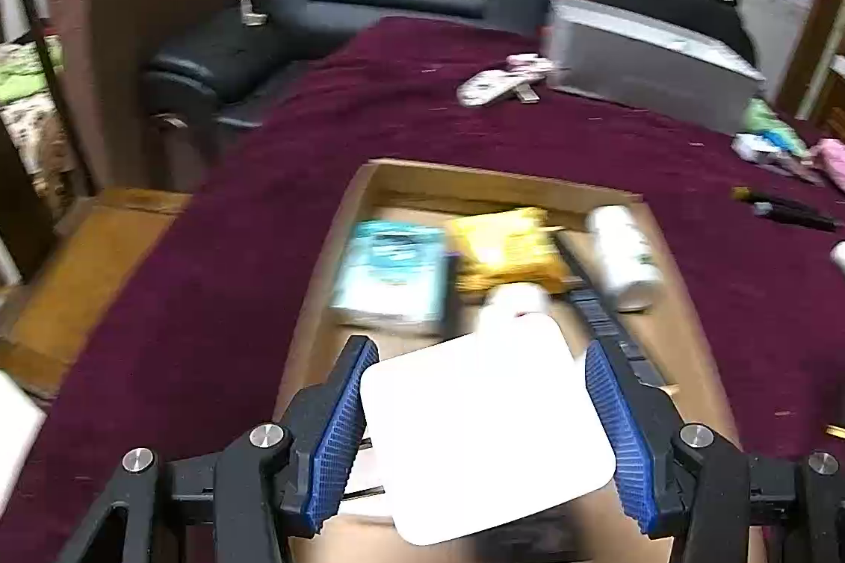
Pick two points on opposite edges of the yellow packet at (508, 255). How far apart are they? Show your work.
True span: about 5.9 cm
Opposite edges: (459, 263), (555, 248)
Span in pixels = sqrt((555 - 459)^2 + (263 - 248)^2) = 97 px
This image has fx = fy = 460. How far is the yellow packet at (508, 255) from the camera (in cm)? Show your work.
Depth = focal length * true span / span in pixels = 460 * 5.9 / 97 = 28.0 cm
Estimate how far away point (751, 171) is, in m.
0.509
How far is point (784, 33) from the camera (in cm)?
156.2
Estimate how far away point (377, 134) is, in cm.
39.7
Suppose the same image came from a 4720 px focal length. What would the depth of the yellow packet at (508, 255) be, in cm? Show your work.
Depth = focal length * true span / span in pixels = 4720 * 5.9 / 97 = 287.1 cm
